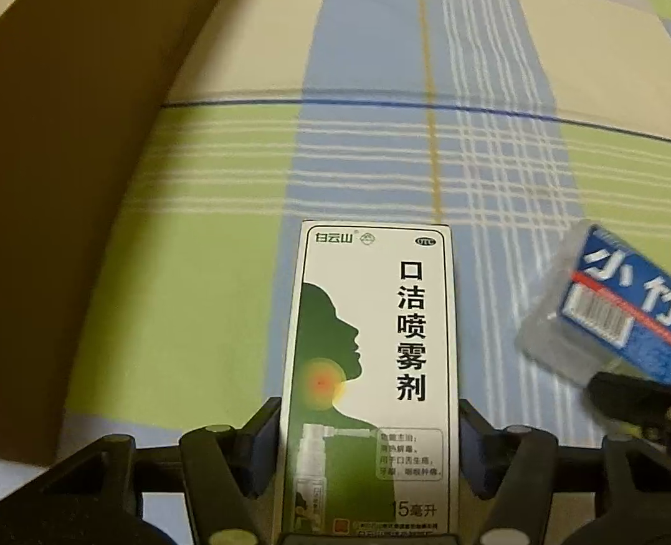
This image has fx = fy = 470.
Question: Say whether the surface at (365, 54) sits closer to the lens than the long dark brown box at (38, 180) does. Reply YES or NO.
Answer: NO

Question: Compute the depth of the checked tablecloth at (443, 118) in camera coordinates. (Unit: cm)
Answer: about 23.2 cm

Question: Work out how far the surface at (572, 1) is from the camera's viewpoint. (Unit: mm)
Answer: about 295 mm

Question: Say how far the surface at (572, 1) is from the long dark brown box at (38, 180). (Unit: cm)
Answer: about 38.4 cm

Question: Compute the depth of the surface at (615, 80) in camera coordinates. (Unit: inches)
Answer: about 9.9 in

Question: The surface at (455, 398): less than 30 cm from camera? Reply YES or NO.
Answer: YES

